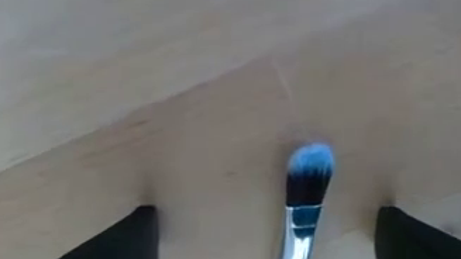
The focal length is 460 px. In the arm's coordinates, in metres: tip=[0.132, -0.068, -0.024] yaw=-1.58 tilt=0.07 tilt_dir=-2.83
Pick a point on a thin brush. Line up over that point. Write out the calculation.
Thin brush: at (310, 165)
Spot straight below the gripper: (273, 228)
Gap right in the picture ≈ 0.006 m
Gap up in the picture ≈ 0.021 m
Picture right, in the arm's axes = (cos(yaw), sin(yaw)) = (cos(-1.58), sin(-1.58)) = (-0.009, -1.000)
Picture up, in the arm's axes = (-sin(yaw), cos(yaw)) = (1.000, -0.009)
Move = gap right × picture right + gap up × picture up = 0.006 × (-0.009, -1.000) + 0.021 × (1.000, -0.009) = (0.021, -0.006) m
Goal = tip + move = (0.132, -0.068) + (0.021, -0.006) = (0.153, -0.074) m
Distance to move = √(0.021² + (-0.006)²) = 0.022 m
Lined up already (within 0.02 m)? 0.022 ≥ 0.02, so no
